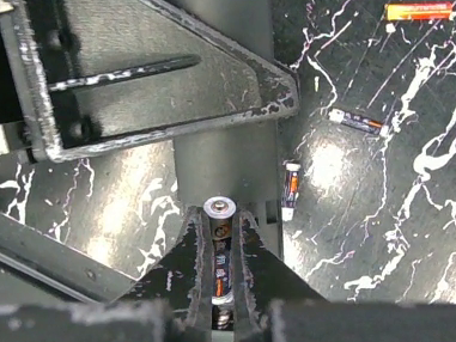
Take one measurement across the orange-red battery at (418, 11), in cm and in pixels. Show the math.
Real size ≈ 4.5 cm
Endpoints: (385, 11), (451, 11)
Apparent size = 451 - 385 = 66 px
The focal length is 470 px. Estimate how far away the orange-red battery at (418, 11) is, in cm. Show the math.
Depth = focal length × real size / apparent size = 470 × 4.5 / 66 = 32.0 cm
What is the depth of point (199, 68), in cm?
15.4
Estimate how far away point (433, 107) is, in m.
0.337
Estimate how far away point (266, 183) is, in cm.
17.1
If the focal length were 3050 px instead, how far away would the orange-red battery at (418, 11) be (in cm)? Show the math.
Depth = focal length × real size / apparent size = 3050 × 4.5 / 66 = 208.0 cm
